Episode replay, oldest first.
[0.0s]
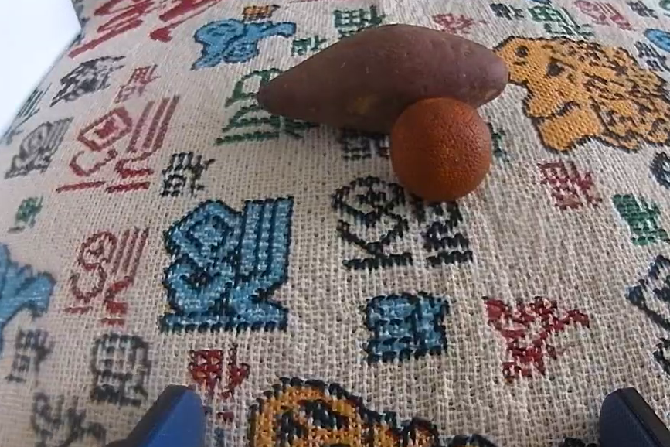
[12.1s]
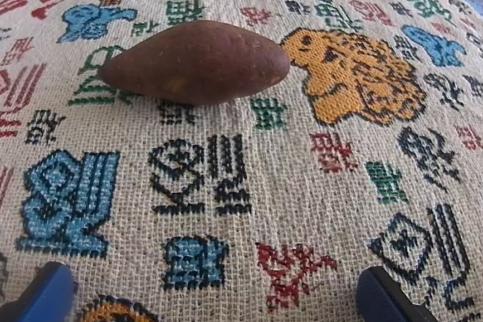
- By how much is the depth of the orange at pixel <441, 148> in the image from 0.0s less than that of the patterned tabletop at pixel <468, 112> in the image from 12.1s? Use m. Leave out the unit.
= 0.032
